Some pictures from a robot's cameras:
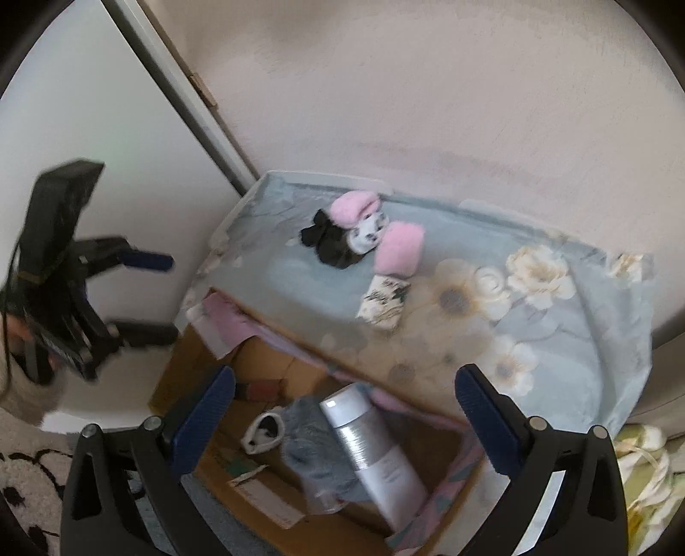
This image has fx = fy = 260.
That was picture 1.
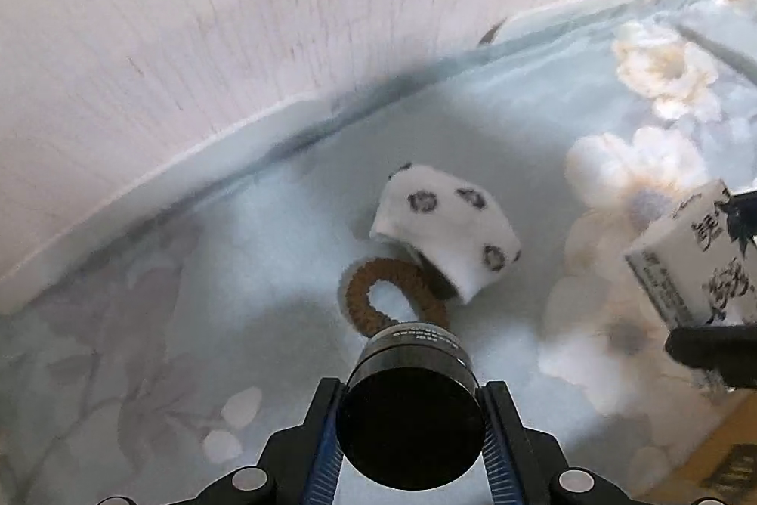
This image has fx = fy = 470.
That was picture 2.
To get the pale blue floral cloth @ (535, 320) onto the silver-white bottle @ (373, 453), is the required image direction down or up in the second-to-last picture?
Down.
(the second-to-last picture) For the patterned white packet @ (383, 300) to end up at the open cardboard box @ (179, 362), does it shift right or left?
Left.
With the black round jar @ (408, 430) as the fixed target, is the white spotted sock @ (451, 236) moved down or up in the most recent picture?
Down.
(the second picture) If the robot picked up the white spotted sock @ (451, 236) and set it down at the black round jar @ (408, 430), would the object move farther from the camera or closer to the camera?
Closer.
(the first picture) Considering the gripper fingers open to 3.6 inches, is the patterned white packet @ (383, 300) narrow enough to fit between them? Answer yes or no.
Yes.
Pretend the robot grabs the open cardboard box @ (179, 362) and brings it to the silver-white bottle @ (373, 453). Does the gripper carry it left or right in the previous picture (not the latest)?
Right.
